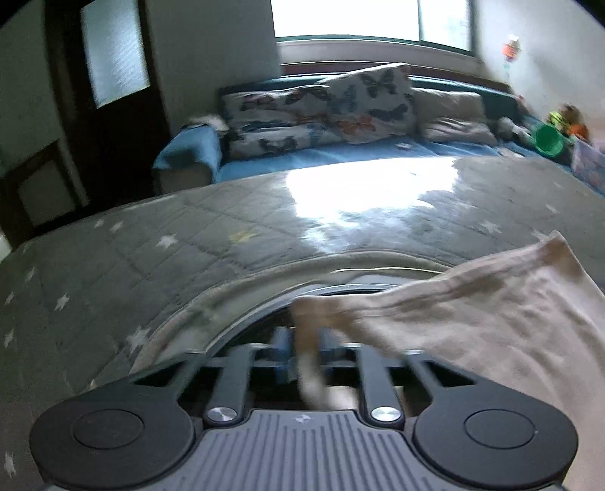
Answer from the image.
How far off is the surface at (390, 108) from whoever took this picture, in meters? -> It's roughly 1.456 m from the lens.
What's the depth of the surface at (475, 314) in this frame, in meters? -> I'd say 0.175 m.
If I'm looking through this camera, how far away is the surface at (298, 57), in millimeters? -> I'd say 1833 mm.
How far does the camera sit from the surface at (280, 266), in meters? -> Estimated at 0.234 m.
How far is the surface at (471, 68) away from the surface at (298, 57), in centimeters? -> Around 178.6 cm.
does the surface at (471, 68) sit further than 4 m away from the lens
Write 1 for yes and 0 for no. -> 0
